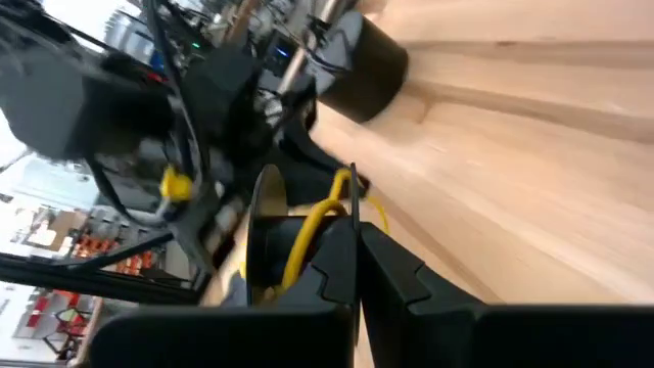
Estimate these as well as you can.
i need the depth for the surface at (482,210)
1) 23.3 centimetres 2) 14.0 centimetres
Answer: 1)
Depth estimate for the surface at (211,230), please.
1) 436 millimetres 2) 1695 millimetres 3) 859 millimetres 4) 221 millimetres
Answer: 4)
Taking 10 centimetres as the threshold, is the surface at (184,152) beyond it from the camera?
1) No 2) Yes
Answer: 2)
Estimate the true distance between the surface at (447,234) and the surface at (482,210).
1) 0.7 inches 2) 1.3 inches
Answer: 2)
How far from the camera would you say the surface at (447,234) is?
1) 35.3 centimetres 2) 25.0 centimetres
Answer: 2)
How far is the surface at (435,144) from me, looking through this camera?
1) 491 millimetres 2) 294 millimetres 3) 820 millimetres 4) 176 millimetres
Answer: 2)
